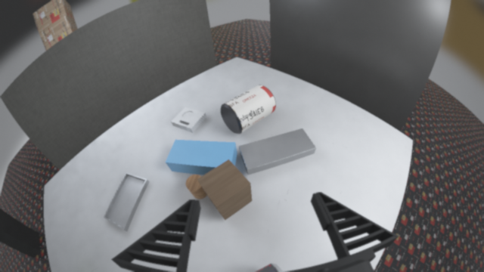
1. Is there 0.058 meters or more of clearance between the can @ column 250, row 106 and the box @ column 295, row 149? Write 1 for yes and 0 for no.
0
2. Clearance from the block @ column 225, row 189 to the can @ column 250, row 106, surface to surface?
0.098 meters
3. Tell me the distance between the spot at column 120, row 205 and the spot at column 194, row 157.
0.195 meters
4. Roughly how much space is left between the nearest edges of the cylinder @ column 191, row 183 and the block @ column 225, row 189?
0.005 meters
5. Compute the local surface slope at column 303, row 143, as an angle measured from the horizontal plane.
0 degrees
